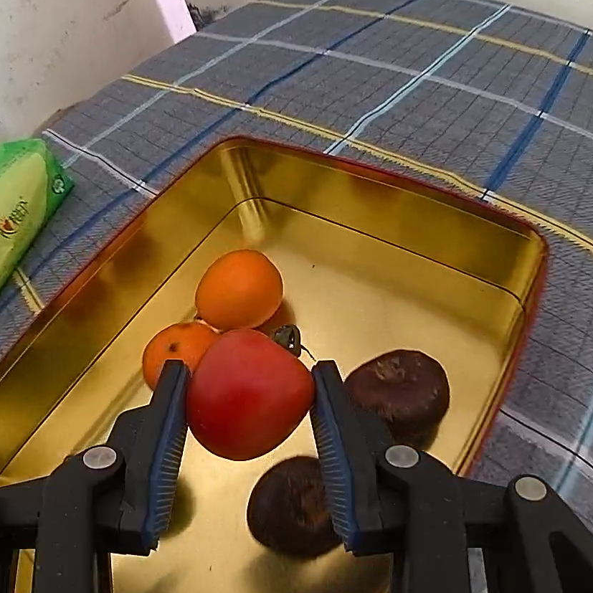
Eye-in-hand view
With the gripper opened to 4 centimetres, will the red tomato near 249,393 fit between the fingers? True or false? True
